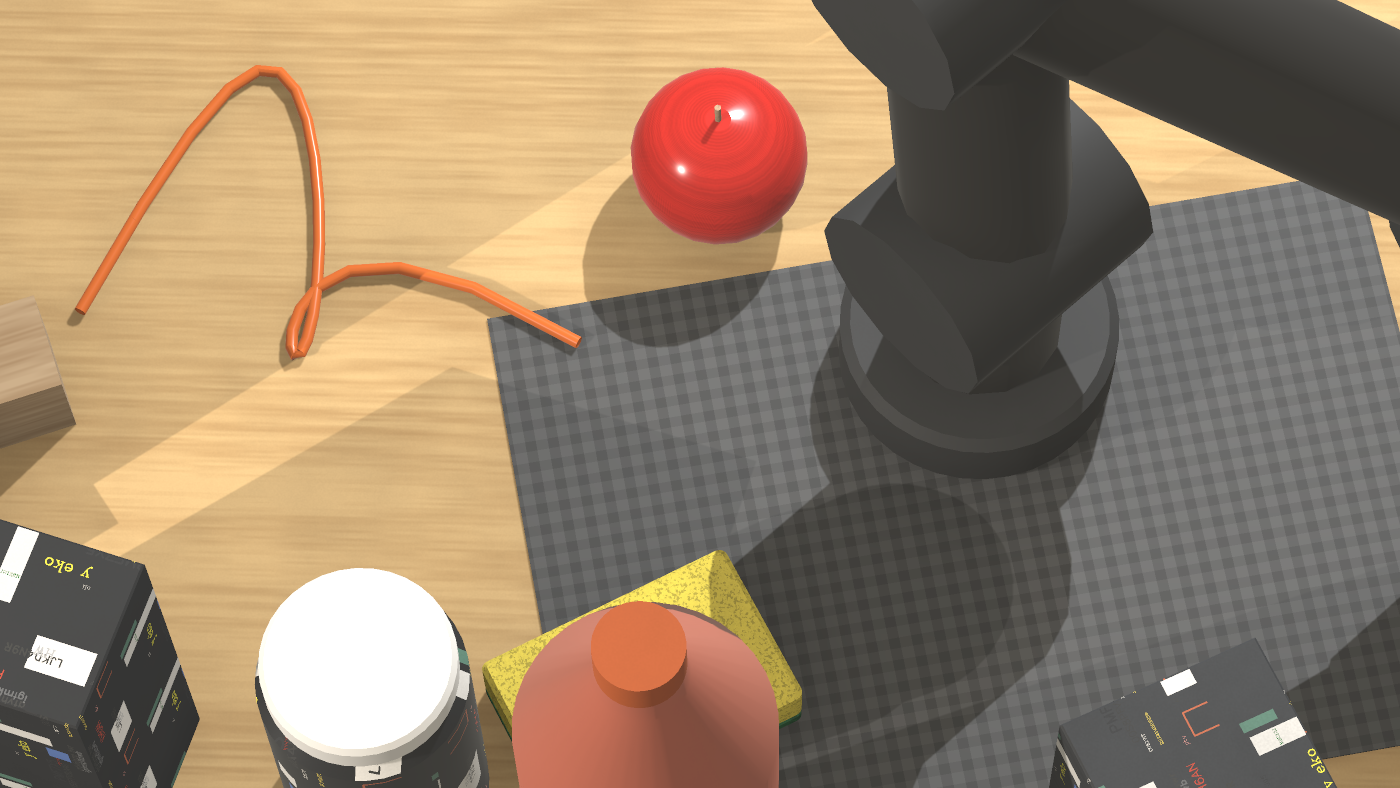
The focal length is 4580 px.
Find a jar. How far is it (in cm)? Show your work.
Position in the image: (368, 688)
Edges: (255, 678), (471, 678)
Apparent size = 471 - 255 = 216 px
Actual size: about 7.7 cm
Distance = focal length * actual size / apparent size = 4580 * 7.7 / 216 = 163.3 cm
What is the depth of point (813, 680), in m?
1.75
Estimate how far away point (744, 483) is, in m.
1.79
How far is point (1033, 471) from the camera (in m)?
1.79
